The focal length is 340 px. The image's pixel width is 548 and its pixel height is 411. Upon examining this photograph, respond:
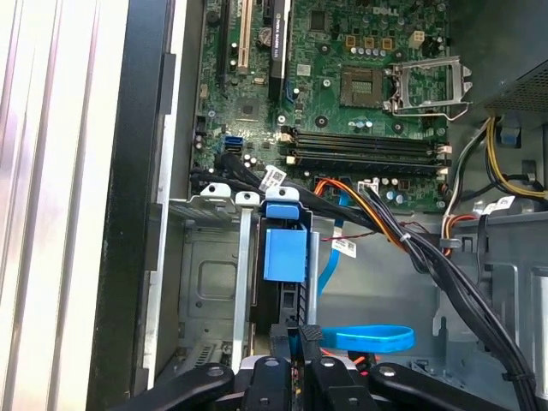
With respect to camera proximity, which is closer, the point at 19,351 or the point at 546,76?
the point at 546,76

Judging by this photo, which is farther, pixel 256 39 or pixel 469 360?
pixel 256 39

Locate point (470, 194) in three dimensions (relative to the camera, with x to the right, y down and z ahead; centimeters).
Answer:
(19.6, -1.6, 33.4)

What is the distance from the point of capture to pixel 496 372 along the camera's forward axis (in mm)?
257

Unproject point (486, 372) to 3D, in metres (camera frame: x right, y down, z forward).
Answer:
(0.170, 0.128, 0.266)

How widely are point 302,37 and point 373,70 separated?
7.8cm

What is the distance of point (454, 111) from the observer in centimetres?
31.5

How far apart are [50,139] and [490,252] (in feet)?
1.344

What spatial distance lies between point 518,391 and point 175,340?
248 mm

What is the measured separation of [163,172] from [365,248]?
0.231 metres

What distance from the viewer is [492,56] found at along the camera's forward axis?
282 mm

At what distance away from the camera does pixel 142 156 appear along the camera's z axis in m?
0.158

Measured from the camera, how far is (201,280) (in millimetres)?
321

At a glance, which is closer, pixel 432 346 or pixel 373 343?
pixel 373 343

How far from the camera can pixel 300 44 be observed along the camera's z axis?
33.6 centimetres

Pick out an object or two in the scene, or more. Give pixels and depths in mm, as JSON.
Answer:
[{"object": "disk", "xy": [277, 274], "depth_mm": 171}]

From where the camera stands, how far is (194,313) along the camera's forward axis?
316 mm

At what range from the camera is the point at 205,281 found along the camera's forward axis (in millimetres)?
322
